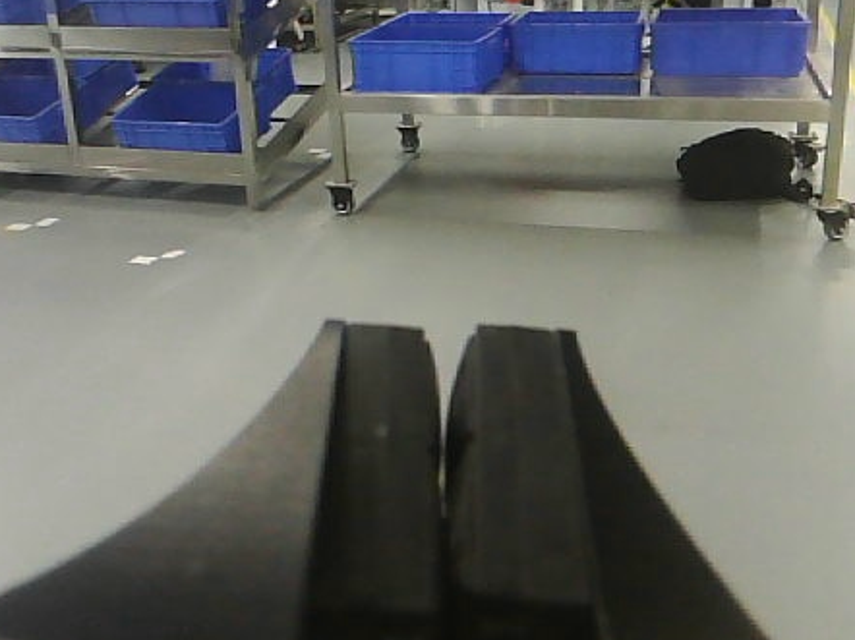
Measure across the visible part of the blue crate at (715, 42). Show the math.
True size ≈ 43.0 cm
Opposite edges: (652, 42), (805, 42)
Apparent size = 805 − 652 = 153 px
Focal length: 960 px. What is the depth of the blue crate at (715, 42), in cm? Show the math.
Depth = focal length × true size / apparent size = 960 × 43.0 / 153 = 269.8 cm
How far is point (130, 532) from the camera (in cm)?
7.3
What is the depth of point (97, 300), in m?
2.393
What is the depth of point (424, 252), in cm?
260.2
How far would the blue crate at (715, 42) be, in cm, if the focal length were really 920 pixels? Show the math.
Depth = focal length × true size / apparent size = 920 × 43.0 / 153 = 258.6 cm
